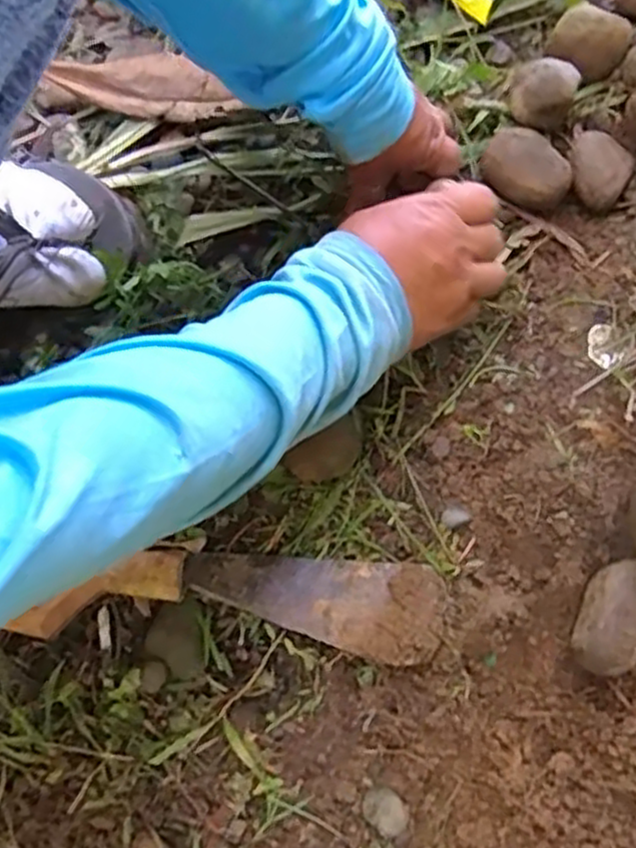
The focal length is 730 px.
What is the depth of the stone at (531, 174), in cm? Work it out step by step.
Endpoints: (485, 146), (568, 193)
Physical size ≈ 6.6 cm
Apparent size = √((568 - 485)² + (193 - 146)²) = 95 px
Depth = focal length · physical size / apparent size = 730 · 6.6 / 95 = 50.7 cm
